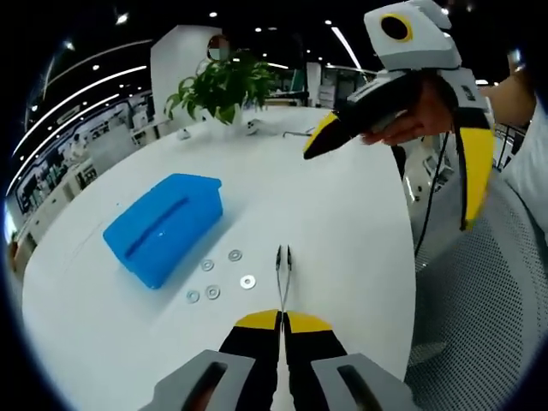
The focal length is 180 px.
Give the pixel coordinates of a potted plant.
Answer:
[223,85]

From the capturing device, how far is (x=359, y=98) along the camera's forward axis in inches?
4.71

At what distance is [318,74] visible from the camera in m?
4.24

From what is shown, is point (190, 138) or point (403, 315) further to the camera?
point (190, 138)

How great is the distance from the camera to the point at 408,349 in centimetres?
11.2

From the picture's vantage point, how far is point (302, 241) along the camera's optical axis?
0.735 feet

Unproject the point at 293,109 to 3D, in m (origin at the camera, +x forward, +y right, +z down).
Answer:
(1.213, 0.071, -0.879)

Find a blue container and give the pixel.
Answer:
(162, 227)

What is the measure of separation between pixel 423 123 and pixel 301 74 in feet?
5.96

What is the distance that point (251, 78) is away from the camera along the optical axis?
43.1 cm

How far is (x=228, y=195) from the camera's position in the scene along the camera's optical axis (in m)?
0.30

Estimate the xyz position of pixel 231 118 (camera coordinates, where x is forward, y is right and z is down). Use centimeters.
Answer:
(50.0, -17.0, -33.5)

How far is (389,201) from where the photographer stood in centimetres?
28.8

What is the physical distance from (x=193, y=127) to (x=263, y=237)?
1021 mm

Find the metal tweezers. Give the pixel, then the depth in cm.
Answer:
(278, 259), 19.9 cm

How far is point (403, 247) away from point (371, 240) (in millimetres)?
52

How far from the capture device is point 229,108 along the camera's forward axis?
0.48 m

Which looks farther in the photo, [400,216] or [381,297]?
[400,216]

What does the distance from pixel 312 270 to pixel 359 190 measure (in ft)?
0.64

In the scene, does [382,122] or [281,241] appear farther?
[281,241]
